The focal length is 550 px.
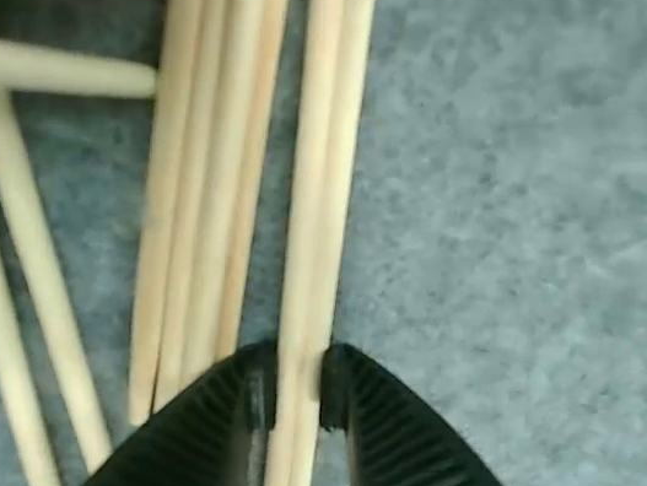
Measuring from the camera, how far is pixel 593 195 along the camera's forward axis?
4.18 inches

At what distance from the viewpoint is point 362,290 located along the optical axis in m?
0.111

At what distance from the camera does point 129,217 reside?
0.339 feet

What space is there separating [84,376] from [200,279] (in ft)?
0.108

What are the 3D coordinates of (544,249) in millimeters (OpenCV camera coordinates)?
(44, 1, 110)

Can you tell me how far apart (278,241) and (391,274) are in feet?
0.077

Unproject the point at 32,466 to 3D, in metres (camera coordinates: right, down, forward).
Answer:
(-0.061, 0.047, 0.118)

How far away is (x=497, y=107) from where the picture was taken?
9.9 cm

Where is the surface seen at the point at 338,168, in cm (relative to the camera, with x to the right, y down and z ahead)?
(0.3, -1.3, 9.9)

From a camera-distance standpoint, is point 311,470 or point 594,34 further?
point 311,470

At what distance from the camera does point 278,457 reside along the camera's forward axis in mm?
120

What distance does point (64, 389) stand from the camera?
11.2 centimetres

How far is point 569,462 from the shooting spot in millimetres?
130

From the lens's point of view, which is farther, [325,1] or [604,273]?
[604,273]

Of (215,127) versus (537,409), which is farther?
(537,409)

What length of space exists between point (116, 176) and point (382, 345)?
62 millimetres

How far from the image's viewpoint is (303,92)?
0.095 metres

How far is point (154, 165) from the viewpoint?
0.323 feet

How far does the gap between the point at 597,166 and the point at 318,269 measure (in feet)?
0.184

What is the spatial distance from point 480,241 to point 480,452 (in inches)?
2.10

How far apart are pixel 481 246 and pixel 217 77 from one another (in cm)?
5.8
